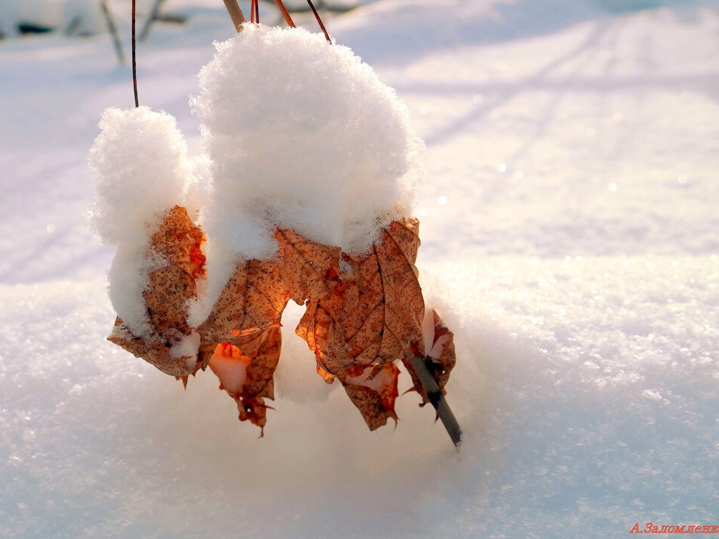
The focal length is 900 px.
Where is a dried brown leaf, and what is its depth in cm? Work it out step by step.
Position in the image: (167, 296)
Edges: (157, 366), (184, 209)
Size in the image = √((184 − 157)² + (366 − 209)²) = 159 px
Physical size ≈ 5.5 cm
Depth = focal length × physical size ÷ size in the image = 900 × 5.5 ÷ 159 = 31.1 cm
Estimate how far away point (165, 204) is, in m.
0.310
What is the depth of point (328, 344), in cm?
30.6
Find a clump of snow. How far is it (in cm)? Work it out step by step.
Position in the image: (299, 146)
Edges: (285, 31), (312, 239)
Size in the image = √((312 − 285)² + (239 − 31)²) = 210 px
Physical size ≈ 7.0 cm
Depth = focal length × physical size ÷ size in the image = 900 × 7.0 ÷ 210 = 30.0 cm
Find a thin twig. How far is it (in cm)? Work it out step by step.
Position in the image: (436, 398)
Edges: (413, 355), (460, 443)
Size in the image = √((460 − 413)² + (443 − 355)²) = 100 px
Physical size ≈ 3.6 cm
Depth = focal length × physical size ÷ size in the image = 900 × 3.6 ÷ 100 = 32.4 cm
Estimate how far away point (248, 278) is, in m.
0.297
